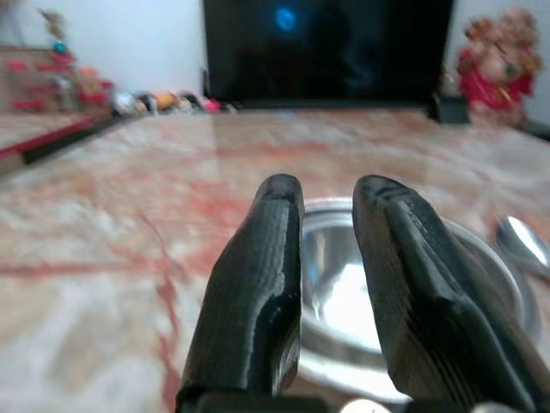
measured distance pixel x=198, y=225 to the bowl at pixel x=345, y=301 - 189 millimeters
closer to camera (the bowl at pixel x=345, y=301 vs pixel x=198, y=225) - the bowl at pixel x=345, y=301
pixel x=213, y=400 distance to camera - 50 millimeters
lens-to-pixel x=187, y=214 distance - 383 millimeters
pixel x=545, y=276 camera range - 271 millimeters
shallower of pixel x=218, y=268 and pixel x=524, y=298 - pixel x=218, y=268
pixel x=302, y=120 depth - 833 millimeters
